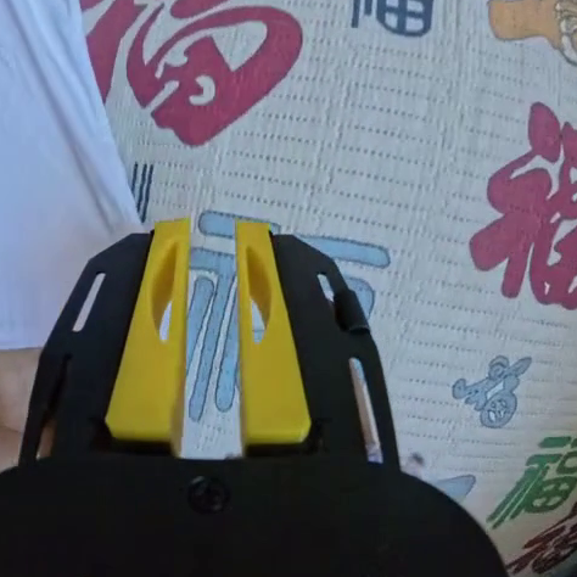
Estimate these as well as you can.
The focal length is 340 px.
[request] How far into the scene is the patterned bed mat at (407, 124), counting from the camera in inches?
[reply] 7.0
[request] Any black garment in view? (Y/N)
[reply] N
